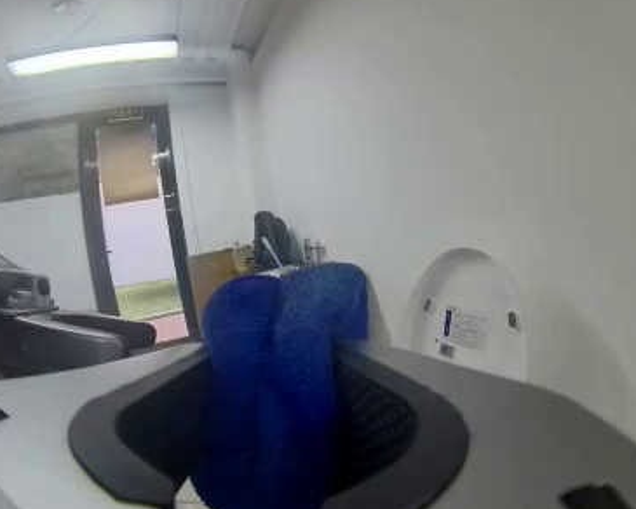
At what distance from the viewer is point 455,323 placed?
2.523ft

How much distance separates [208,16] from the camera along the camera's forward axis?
4.890ft

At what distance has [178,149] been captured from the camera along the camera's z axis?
2.136 m

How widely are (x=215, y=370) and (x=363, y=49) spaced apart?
53.04 inches

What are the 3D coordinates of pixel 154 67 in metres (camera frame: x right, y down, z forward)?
(-1.617, -1.847, 1.869)

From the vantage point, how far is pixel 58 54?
33.64 inches

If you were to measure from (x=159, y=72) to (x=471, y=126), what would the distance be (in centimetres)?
281.5

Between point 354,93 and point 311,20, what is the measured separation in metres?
0.716

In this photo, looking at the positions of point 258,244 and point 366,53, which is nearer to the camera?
point 366,53

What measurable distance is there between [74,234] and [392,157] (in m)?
2.859

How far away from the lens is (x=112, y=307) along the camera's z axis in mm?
2192

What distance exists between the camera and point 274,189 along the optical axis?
2.268 meters

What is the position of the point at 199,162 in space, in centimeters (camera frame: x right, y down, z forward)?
(-112.8, -85.5, 223.1)

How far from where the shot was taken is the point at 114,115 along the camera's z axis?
6.272ft

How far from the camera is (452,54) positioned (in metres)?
0.673

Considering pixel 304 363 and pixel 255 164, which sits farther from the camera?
pixel 255 164

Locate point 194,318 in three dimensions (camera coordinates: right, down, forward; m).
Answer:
(-1.254, 0.704, 2.572)

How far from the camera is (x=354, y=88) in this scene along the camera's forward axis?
111.4cm

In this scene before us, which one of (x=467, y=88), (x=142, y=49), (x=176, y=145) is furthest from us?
(x=176, y=145)

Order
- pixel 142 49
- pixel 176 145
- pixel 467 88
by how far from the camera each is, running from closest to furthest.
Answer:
pixel 467 88
pixel 142 49
pixel 176 145

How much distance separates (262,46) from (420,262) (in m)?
2.349

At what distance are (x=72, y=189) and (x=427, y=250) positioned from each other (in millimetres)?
3051

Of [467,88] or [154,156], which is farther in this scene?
[154,156]
